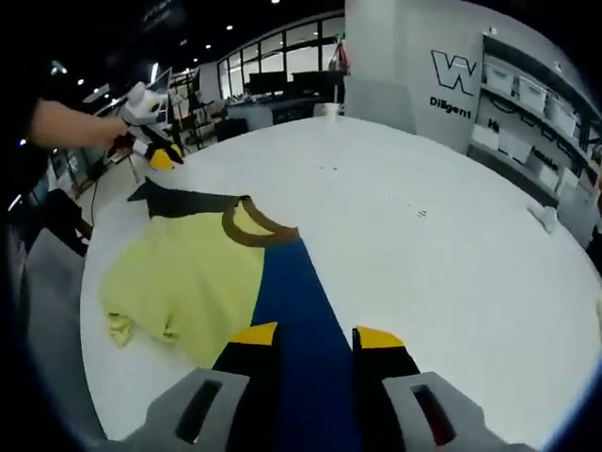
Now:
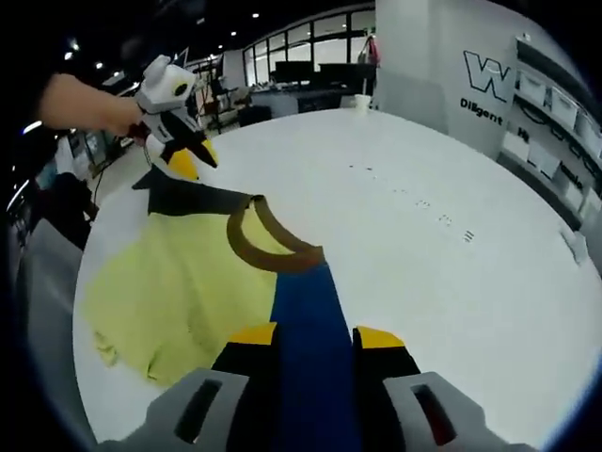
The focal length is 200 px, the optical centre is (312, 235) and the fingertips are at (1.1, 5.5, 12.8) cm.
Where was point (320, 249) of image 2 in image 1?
[295, 230]
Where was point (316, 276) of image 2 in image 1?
[297, 258]
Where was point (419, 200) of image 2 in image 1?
[392, 195]
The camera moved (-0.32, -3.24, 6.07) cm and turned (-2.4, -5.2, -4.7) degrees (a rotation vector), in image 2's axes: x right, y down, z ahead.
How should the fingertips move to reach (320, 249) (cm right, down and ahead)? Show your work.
Match in image 1: (295, 230)
Lens distortion: small
Corrected for the turn = (295, 230) rotated by (2.4, 5.2, 4.7) degrees = (314, 221)
Shift in y = 221 − 249 = -28 px
Pixels from centre = 221 − 235 = -14 px
Depth = (focal length × move down − pixels from centre × move ahead) / shift = (200 × (-3.24) − (-14) × 6.07) / (-28) = (-648 − (-84.98)) / (-28) = -563.02 / (-28) = 20.1 cm
Right of the camera = (x − centre x) × depth / focal length = (320 − 312) × 20.1 / 200 = 0.8 cm
Down from the camera = (y − centre y) × depth / focal length = (249 − 235) × 20.1 / 200 = 1.4 cm
From the fingertips = (right, down, depth) − fingertips = (0.8, 1.4, 20.1) − (1.1, 5.5, 12.8) = (-0.3, -4.1, 7.3) cm
Would closing now pinch that exact spot? no
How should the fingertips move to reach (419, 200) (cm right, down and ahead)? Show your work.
Match in image 1: (392, 195)
Lens distortion: too large to triangulate
Depth by eye ≈ 26.9 cm
Right of the camera ≈ 16.4 cm
Down from the camera ≈ -5.4 cm
From the fingertips = (right, down, depth) − fingertips = (16.4, -5.4, 26.9) − (1.1, 5.5, 12.8) = (15.3, -10.9, 14.1) cm
Would closing now pinch that exact spot? no
